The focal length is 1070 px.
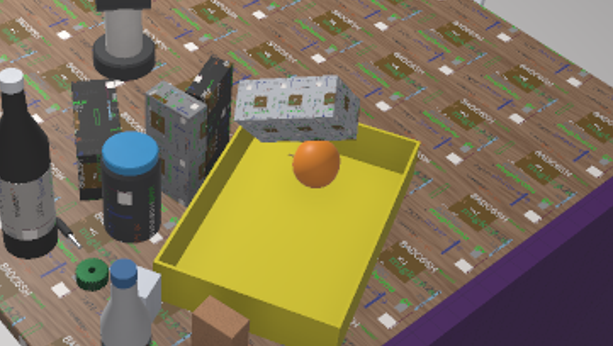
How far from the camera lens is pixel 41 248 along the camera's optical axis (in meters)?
1.479

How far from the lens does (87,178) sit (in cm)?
154.2

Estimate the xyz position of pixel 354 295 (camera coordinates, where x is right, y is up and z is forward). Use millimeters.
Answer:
(61, -159, 1397)

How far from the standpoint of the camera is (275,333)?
1412 millimetres

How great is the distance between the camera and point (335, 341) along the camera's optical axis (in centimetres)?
137.9

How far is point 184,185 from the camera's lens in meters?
1.553

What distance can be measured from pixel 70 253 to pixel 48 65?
424 millimetres

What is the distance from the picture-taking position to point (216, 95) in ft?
5.061

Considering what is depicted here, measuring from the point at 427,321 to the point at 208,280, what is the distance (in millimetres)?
670

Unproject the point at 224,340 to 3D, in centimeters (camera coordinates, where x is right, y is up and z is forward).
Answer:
(-10.2, -20.9, 134.7)

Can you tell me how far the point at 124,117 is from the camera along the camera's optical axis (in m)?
1.710

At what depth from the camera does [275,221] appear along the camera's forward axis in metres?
1.575

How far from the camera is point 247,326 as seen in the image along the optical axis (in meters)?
1.359

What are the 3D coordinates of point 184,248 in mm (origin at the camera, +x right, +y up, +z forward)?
(-173, -106, 1510)
